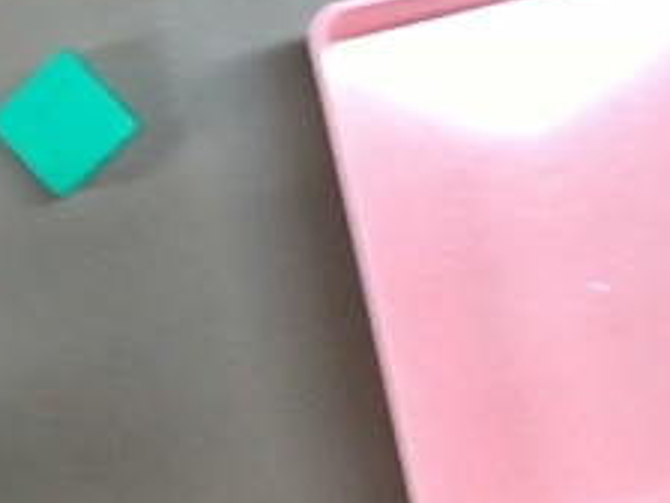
Which side of the frame, left or right, holds the pink bin seen at (644, 166)?
1. left
2. right
Answer: 2. right
Placing a thin print of this photo face down on a lightbox and looking down through the paper, which side would the pink bin seen at (644, 166) appear on: left or right?
1. left
2. right
Answer: 1. left
